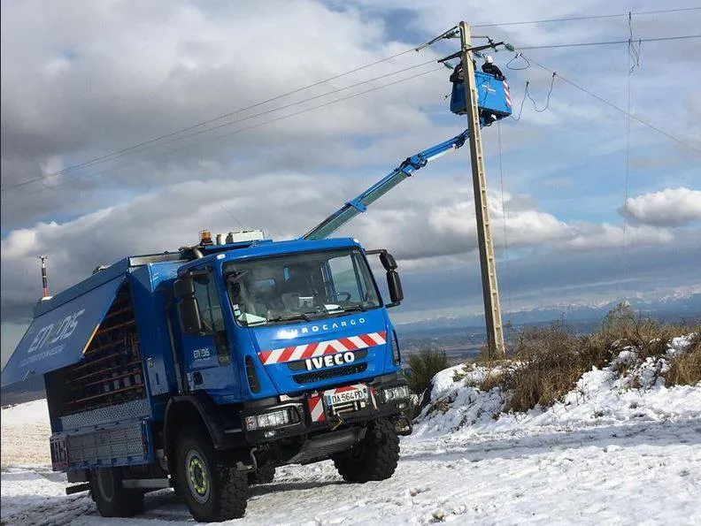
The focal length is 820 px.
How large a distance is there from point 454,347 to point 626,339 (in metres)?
4.93

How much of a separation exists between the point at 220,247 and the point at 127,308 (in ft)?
4.75

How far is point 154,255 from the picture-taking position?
10.3 meters

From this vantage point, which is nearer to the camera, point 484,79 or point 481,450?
point 481,450

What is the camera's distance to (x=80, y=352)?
10125mm

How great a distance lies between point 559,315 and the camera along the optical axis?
627 inches

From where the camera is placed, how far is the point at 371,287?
9.59 meters

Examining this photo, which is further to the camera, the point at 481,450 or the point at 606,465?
the point at 481,450

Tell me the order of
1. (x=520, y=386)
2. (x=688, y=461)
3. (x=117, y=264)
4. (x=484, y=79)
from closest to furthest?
(x=688, y=461) → (x=117, y=264) → (x=520, y=386) → (x=484, y=79)

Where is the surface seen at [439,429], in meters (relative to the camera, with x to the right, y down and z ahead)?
(1.65, 3.08, 15.12)

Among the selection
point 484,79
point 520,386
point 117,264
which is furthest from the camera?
point 484,79

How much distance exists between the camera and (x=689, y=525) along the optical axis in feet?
20.5

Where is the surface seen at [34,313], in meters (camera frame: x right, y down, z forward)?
(-5.16, 0.83, 13.34)

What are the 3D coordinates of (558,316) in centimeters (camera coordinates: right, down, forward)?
(404, 105, 1587)

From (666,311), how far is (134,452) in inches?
391

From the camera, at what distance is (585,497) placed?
7.43 m

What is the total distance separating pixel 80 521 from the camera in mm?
11625

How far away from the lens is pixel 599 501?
23.7 ft

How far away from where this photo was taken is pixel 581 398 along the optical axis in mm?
13555

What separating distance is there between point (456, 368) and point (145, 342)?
353 inches

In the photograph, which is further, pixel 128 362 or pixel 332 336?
pixel 128 362

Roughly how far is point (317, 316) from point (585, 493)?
3.31 meters

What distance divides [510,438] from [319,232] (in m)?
10.8
